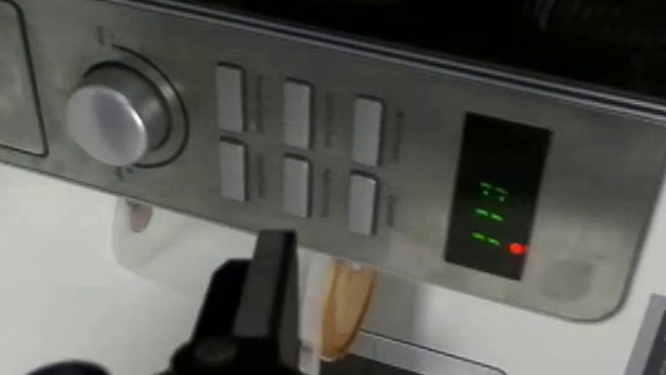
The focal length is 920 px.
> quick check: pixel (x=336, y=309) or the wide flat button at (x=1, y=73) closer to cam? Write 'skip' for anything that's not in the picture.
wide flat button at (x=1, y=73)
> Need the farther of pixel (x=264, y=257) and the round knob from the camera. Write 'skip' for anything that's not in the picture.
round knob
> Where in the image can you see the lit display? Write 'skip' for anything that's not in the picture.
(x=497, y=196)
